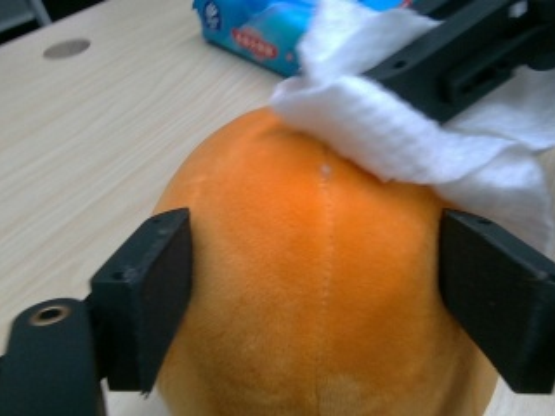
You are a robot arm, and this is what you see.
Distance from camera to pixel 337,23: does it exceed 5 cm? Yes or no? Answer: yes
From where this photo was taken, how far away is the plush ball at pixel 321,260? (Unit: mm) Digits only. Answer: 77
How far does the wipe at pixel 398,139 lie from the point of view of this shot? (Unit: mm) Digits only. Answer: 89
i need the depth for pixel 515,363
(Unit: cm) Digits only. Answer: 6.6
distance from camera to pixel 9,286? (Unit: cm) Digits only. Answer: 20.1
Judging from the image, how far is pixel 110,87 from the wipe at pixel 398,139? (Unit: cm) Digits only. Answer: 32.6
